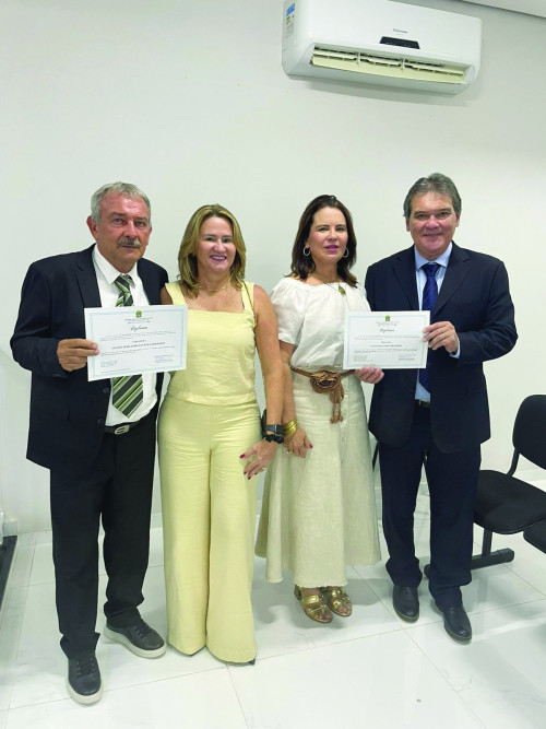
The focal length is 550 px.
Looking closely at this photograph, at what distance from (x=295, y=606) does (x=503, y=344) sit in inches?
55.4

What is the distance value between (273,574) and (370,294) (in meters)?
1.20

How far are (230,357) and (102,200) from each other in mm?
640

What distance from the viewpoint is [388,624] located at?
2.27 m

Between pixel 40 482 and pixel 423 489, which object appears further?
pixel 423 489

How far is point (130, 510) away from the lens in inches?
77.3

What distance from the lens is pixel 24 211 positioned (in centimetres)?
252

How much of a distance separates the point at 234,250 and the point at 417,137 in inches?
68.6

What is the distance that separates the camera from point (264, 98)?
274cm

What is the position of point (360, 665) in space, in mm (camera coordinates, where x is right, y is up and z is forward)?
(327, -1116, 2037)

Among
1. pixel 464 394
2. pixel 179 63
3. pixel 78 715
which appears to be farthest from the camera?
pixel 179 63

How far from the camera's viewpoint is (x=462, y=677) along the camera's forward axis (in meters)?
1.98

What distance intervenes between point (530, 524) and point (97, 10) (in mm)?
2886

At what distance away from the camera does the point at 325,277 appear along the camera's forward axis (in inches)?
84.7

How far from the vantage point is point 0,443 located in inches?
107

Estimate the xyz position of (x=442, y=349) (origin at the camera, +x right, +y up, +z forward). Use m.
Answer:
(0.65, 0.06, 2.08)

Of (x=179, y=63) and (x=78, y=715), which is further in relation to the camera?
(x=179, y=63)

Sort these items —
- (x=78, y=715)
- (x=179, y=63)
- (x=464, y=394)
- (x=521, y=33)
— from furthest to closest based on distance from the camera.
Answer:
1. (x=521, y=33)
2. (x=179, y=63)
3. (x=464, y=394)
4. (x=78, y=715)

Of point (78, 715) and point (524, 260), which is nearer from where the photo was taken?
point (78, 715)

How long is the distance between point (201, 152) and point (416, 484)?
1.85m

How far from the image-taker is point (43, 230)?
8.37 feet

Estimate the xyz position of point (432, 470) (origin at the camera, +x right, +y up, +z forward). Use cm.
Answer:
(66, -43, 225)

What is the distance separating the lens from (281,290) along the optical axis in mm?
2123
